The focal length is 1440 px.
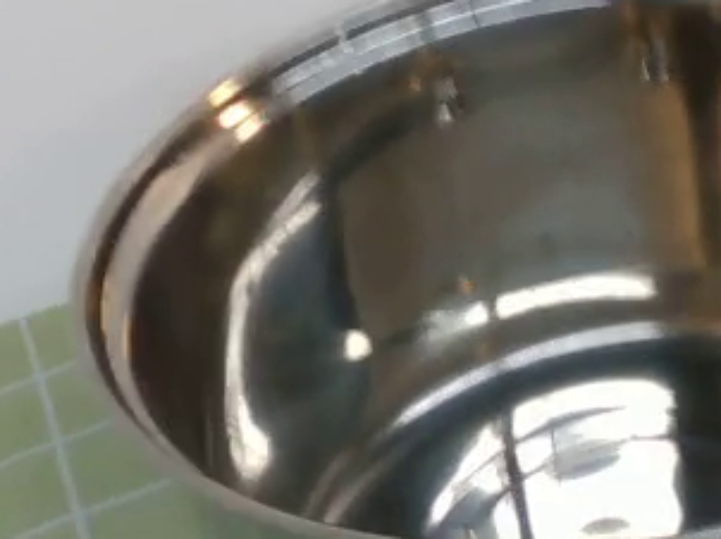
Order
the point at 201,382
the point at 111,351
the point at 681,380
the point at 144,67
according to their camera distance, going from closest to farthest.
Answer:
1. the point at 111,351
2. the point at 201,382
3. the point at 681,380
4. the point at 144,67

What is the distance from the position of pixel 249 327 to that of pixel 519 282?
97 mm

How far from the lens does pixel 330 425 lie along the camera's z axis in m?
0.424

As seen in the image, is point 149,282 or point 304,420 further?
point 304,420

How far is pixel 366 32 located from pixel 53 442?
19.7 centimetres

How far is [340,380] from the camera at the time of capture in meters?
0.429

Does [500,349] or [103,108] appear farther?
[103,108]

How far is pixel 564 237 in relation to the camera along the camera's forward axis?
44.7cm

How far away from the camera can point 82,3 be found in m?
0.517

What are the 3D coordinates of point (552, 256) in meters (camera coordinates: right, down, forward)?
(0.060, -0.004, 0.449)

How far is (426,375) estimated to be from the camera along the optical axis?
17.59 inches

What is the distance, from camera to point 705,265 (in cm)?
43.3

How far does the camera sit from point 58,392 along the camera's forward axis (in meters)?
0.536

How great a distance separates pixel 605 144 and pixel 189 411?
0.515ft

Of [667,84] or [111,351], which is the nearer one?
[111,351]

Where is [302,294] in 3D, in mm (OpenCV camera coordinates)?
(-17, 7, 415)

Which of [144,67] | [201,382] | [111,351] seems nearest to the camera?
[111,351]

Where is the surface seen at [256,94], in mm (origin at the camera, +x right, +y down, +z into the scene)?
(-28, -47, 395)

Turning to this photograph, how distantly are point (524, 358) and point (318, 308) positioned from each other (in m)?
0.073

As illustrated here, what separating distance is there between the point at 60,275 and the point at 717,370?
0.267 metres

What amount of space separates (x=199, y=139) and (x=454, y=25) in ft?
0.271

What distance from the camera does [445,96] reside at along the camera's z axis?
42.1 centimetres

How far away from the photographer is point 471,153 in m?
0.432
